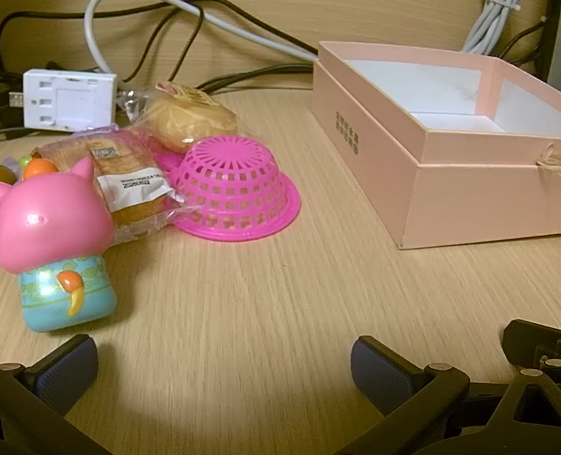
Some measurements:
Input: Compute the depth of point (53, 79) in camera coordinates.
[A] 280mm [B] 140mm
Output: [A]
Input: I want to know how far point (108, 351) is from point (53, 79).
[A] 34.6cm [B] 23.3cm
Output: [B]
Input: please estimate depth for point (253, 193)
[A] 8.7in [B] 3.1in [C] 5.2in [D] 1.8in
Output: [A]
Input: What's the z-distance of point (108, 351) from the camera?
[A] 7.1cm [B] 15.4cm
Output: [B]
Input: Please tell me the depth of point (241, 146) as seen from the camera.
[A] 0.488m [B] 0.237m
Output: [B]
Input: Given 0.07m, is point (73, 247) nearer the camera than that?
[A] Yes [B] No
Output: [B]
